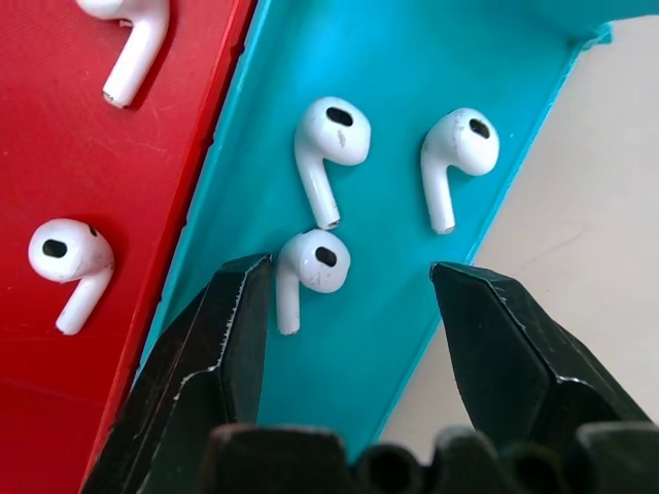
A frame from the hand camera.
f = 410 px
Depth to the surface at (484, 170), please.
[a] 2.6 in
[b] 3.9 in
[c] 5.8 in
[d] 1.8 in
[b] 3.9 in
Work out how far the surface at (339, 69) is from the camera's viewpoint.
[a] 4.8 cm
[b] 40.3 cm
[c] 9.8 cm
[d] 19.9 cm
[c] 9.8 cm
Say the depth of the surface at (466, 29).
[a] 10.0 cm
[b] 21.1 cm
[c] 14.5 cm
[a] 10.0 cm
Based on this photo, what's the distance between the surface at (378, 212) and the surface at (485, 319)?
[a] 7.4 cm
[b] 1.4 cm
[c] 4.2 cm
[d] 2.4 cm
[c] 4.2 cm
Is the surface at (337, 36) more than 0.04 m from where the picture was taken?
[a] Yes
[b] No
[a] Yes
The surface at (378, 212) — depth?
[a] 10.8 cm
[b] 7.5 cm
[a] 10.8 cm
